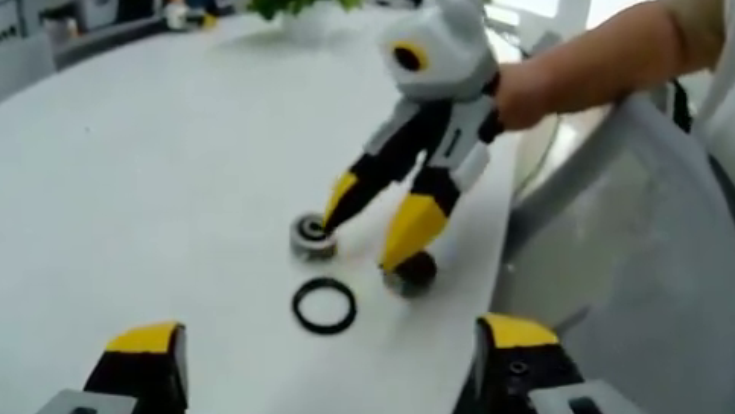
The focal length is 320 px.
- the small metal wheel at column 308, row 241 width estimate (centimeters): 4
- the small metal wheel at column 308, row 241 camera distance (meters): 0.26
